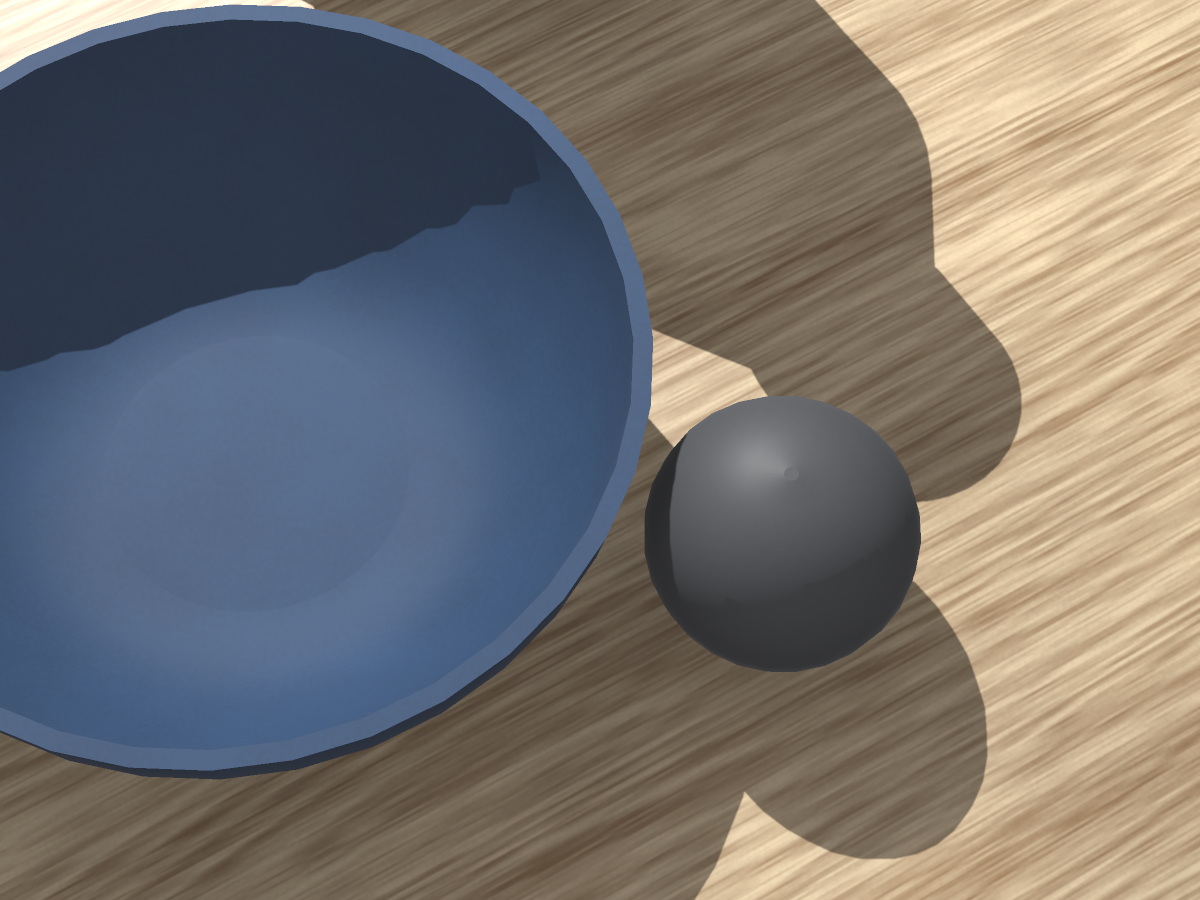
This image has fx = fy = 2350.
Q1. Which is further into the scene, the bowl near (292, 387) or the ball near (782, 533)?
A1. bowl

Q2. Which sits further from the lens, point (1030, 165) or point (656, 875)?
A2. point (1030, 165)

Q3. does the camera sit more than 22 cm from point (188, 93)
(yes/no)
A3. yes

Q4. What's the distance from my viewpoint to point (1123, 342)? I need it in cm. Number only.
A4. 40.4

